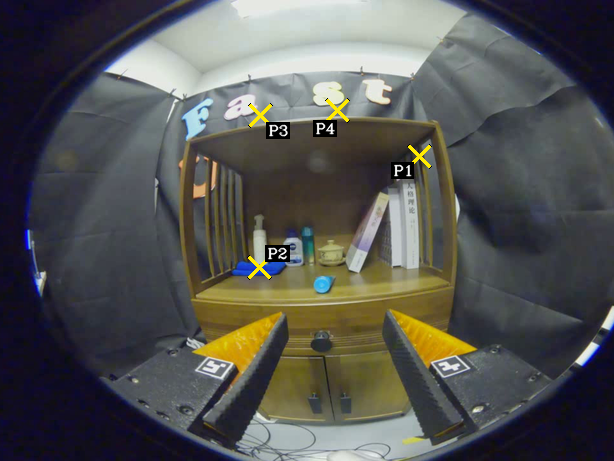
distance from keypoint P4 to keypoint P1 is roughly 100.6 cm
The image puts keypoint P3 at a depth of 114.8 cm.
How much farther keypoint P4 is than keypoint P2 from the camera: 57.6 cm.
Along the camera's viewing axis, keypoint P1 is 42.4 cm out.
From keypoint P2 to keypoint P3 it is 116.1 cm.
